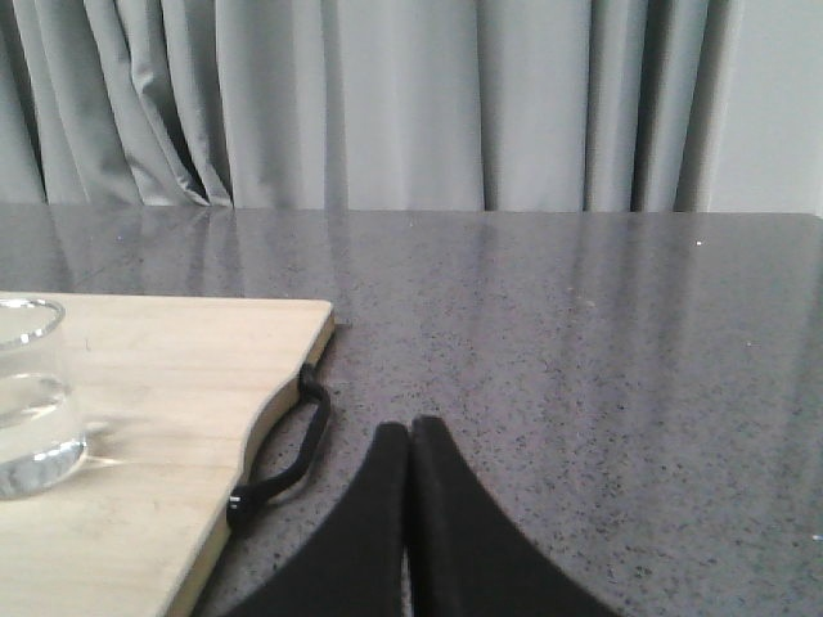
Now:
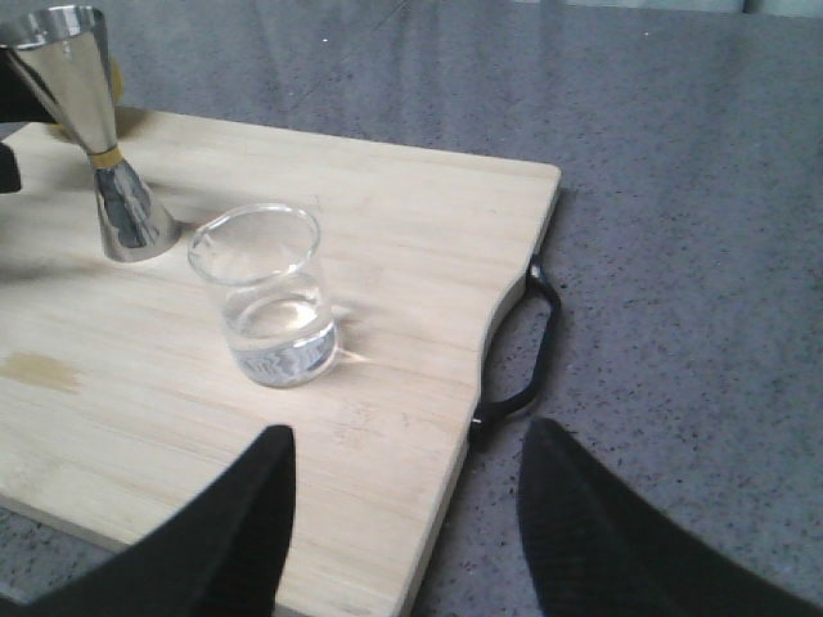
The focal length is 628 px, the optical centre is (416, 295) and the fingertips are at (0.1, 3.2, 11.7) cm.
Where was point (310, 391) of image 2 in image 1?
[48, 497]
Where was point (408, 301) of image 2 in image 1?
[173, 410]
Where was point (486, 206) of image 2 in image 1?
[261, 332]
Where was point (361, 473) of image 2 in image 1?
[97, 560]
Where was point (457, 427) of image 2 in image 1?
[212, 503]
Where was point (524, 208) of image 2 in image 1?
[297, 331]
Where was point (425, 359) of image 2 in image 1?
[184, 453]
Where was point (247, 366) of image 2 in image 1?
out of view
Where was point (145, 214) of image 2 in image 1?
out of view
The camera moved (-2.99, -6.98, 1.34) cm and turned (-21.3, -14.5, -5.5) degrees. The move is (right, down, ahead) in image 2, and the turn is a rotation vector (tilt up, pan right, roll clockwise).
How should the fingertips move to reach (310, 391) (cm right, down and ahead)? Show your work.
Match in image 1: (48, 497)
Lens distortion: small
With the camera's turn undone = (48, 497) rotated by (21.3, 14.5, 5.5) degrees = (243, 224)
Disparity in y = 224 - 391 = -167 px
Pixels from centre = 224 - 295 = -71 px
Depth = (focal length * move down - pixels from centre * move ahead) / disparity = (628 * (-6.98) - (-71) * 1.34) / (-167) = (-4383.44 - (-95.14)) / (-167) = -4288.3 / (-167) = 25.7 cm
Right of the camera = (x - centre x) * depth / focal length = (310 - 416) * 25.7 / 628 = -4.3 cm
Down from the camera = (y - centre y) * depth / focal length = (391 - 295) * 25.7 / 628 = 3.9 cm
Offset = (right, down, depth) - fingertips = (-4.3, 3.9, 25.7) - (0.1, 3.2, 11.7) = (-4.4, 0.7, 14.0) cm
Would closing now pinch that exact spot? no
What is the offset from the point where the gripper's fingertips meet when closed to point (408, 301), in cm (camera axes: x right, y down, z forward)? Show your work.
Match in image 1: (173, 410)
Lens distortion: small
With the camera's turn undone = (173, 410) rotated by (21.3, 14.5, 5.5) degrees = (345, 158)
Disparity in y = 158 - 301 = -143 px
Pixels from centre = 158 - 295 = -137 px
Depth = (focal length * move down - pixels from centre * move ahead) / disparity = (628 * (-6.98) - (-137) * 1.34) / (-143) = (-4383.44 - (-183.58)) / (-143) = -4199.86 / (-143) = 29.4 cm
Right of the camera = (x - centre x) * depth / focal length = (408 - 416) * 29.4 / 628 = -0.4 cm
Down from the camera = (y - centre y) * depth / focal length = (301 - 295) * 29.4 / 628 = 0.3 cm
Offset = (right, down, depth) - fingertips = (-0.4, 0.3, 29.4) - (0.1, 3.2, 11.7) = (-0.5, -2.9, 17.7) cm
Would closing now pinch that exact spot? no
